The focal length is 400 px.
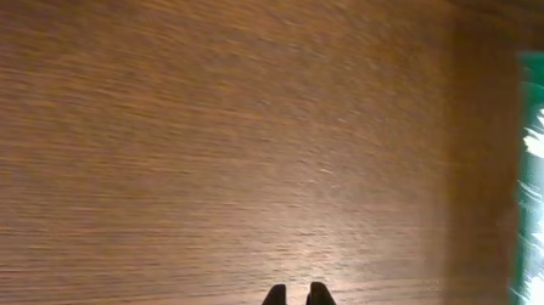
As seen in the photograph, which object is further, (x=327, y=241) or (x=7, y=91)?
(x=327, y=241)

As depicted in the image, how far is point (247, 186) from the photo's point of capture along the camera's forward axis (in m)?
0.162

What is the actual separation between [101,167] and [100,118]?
0.058 feet

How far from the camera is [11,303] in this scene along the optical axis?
15.2 cm

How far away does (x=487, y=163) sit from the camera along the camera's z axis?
0.192m

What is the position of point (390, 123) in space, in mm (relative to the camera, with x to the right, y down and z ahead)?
(52, -13, 169)

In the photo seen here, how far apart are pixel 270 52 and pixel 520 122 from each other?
13.4 cm

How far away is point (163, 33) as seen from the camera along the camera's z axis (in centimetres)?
13.5

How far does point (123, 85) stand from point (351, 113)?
87 mm

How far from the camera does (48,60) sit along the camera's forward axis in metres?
0.129

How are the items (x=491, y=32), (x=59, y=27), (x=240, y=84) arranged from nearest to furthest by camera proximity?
1. (x=59, y=27)
2. (x=240, y=84)
3. (x=491, y=32)

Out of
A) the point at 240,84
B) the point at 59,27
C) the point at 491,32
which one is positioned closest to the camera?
the point at 59,27

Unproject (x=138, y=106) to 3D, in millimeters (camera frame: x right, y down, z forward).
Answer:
(-46, -16, 141)

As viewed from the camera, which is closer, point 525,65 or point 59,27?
point 59,27

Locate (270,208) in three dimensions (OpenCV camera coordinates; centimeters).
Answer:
(0.0, 2.4, 16.8)

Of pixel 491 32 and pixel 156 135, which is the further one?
pixel 491 32

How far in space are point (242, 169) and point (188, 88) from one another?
1.50 inches

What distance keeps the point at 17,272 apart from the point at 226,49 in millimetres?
112

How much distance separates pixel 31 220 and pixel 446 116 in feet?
0.566

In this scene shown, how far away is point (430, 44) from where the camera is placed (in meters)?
0.162

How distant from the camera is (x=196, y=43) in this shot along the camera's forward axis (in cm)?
13.9

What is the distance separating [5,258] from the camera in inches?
5.75

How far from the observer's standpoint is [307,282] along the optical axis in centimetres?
18.7
